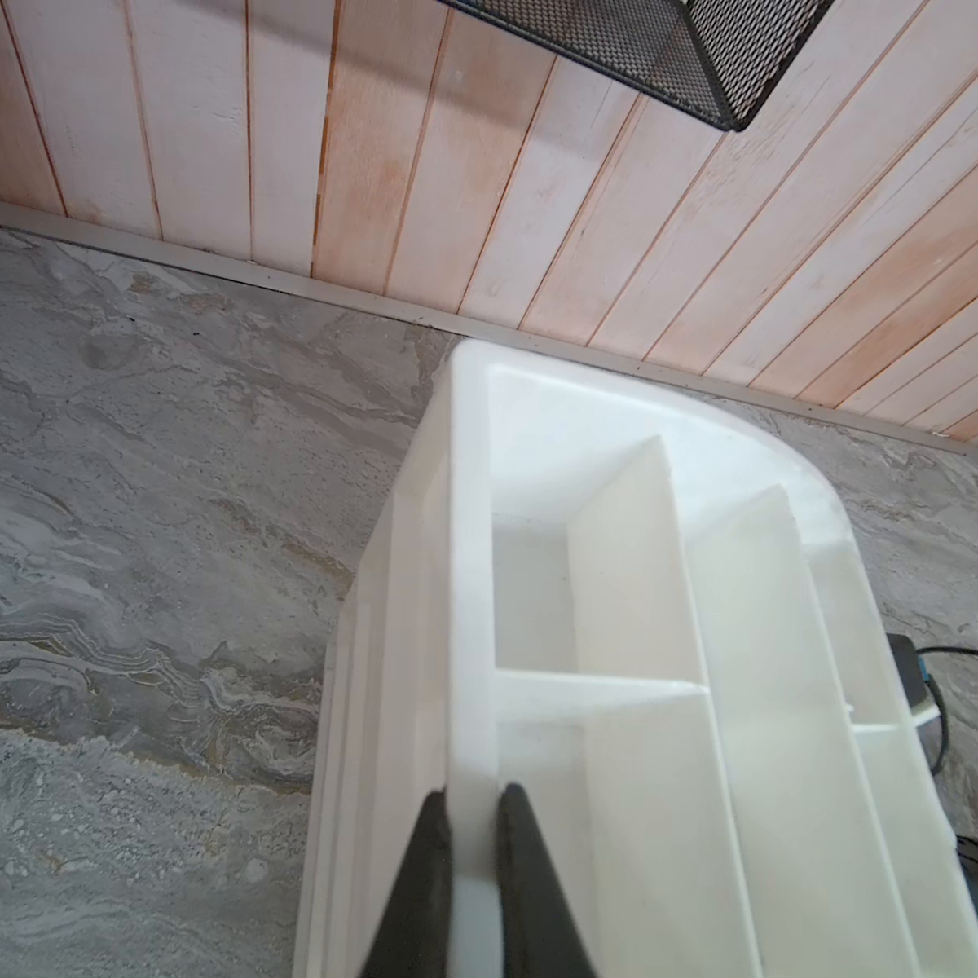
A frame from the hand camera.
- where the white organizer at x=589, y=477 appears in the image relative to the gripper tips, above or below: above
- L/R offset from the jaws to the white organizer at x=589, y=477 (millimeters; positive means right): 37
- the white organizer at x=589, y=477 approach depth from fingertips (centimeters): 10.0
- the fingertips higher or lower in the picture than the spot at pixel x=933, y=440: lower
